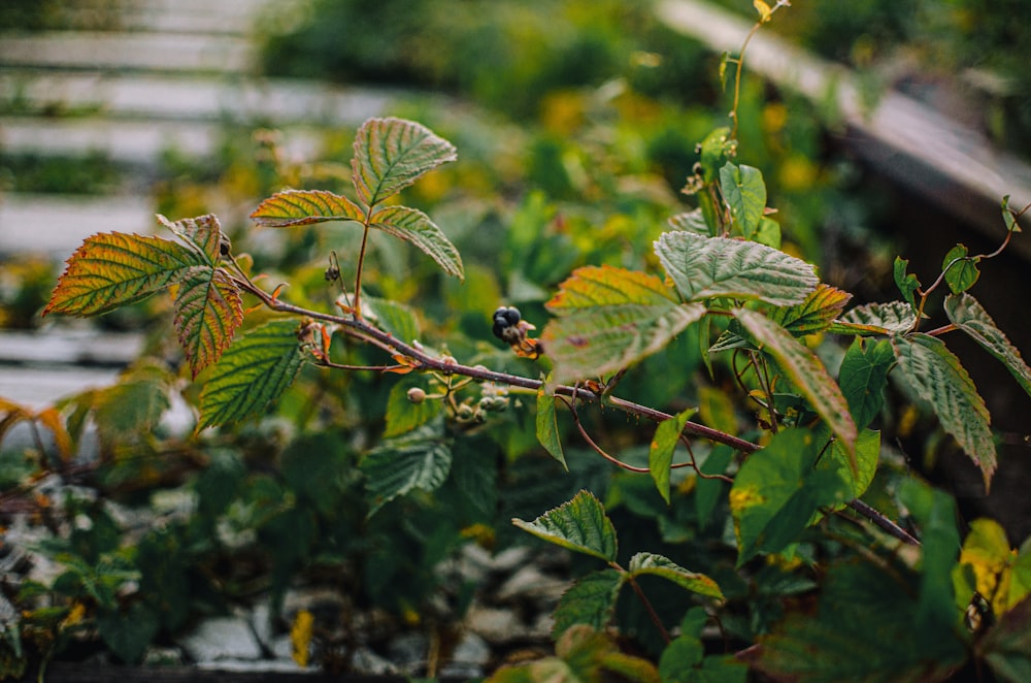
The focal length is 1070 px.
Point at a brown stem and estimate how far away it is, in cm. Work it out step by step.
Pixel: (525, 382)
Endpoints: (241, 284), (917, 542)
Size in the image = √((917 - 241)² + (542 - 284)²) = 724 px
Real size ≈ 28.0 cm
Depth = focal length · real size / size in the image = 1070 · 28.0 / 724 = 41.4 cm
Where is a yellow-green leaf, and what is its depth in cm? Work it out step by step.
Pixel: (120, 271)
Endpoints: (52, 294), (200, 255)
Size in the image = √((200 - 52)² + (294 - 255)²) = 153 px
Real size ≈ 5.8 cm
Depth = focal length · real size / size in the image = 1070 · 5.8 / 153 = 40.6 cm
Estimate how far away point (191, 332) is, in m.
0.403
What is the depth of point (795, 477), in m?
0.366
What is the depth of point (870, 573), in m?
0.350
